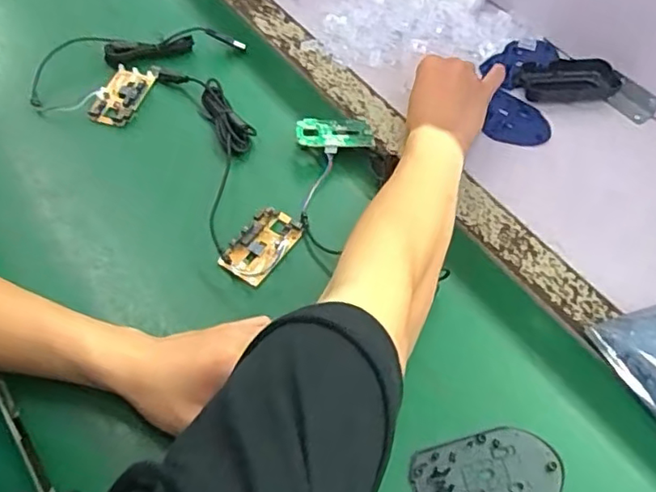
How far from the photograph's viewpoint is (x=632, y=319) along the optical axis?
498 mm

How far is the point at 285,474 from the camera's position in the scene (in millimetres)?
221

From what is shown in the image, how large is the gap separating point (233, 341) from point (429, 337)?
175mm

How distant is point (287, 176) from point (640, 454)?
0.393m

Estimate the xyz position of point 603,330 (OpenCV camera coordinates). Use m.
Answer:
(0.233, 0.072, 0.492)

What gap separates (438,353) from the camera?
1.637ft

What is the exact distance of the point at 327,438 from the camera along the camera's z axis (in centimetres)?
24.9

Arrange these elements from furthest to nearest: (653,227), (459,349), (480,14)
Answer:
(480,14) → (653,227) → (459,349)

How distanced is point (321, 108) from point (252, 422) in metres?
0.453

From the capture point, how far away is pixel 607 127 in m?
0.663

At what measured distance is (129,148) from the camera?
650 millimetres

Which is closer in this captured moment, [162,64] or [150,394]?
[150,394]

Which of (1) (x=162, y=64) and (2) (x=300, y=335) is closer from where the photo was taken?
(2) (x=300, y=335)

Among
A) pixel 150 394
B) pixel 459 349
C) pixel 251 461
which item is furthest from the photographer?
pixel 459 349

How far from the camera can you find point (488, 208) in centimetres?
57.0

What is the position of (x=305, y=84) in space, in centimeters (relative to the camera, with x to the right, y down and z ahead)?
(-2.6, -18.5, 66.8)

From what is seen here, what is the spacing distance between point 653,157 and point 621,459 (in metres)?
0.353

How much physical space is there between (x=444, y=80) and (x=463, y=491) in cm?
38.3

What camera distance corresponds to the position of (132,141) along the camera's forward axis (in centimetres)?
65.1

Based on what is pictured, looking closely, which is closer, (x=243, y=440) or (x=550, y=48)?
(x=243, y=440)

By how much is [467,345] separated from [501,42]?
1.319ft

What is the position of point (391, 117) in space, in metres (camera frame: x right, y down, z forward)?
(0.069, -0.140, 0.636)

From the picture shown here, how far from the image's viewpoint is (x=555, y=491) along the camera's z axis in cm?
42.6
